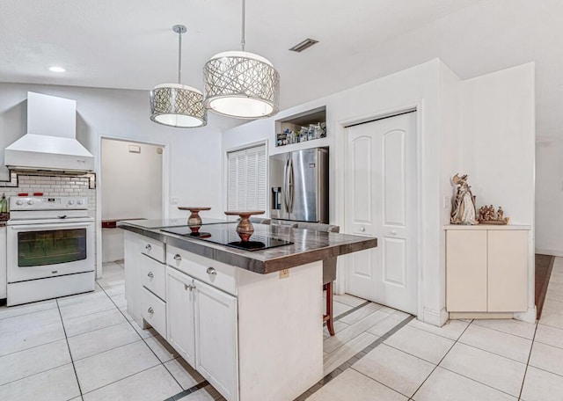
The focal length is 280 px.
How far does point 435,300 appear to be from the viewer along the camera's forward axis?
103 inches

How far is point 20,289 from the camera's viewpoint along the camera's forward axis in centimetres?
316

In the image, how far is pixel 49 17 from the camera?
2.19 meters

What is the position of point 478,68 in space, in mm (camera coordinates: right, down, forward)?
(2278, -1527, 3283)

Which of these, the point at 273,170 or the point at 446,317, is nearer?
the point at 446,317

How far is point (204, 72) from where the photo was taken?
1.75 m

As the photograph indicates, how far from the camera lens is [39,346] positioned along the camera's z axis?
2.29 meters

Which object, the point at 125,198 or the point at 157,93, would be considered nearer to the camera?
the point at 157,93

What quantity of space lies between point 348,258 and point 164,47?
3.03 metres

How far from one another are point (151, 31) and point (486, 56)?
11.2ft

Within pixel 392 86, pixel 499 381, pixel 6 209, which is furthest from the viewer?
pixel 6 209

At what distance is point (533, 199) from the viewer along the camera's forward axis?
2.70 m

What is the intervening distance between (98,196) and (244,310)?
3786mm

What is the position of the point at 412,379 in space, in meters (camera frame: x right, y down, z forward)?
(0.85, 1.16, 1.84)

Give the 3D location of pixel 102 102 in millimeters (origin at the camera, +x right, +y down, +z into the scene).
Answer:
(-2646, -1450, 4207)

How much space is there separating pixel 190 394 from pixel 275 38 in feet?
9.67

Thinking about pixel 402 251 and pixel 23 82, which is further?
pixel 23 82

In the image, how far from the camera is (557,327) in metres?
2.55

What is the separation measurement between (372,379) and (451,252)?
58.3 inches

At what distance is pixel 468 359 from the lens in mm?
2059

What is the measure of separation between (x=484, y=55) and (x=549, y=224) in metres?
4.79

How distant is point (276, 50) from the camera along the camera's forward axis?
2986mm

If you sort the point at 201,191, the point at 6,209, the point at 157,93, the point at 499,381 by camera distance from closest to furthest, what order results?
the point at 499,381
the point at 157,93
the point at 6,209
the point at 201,191
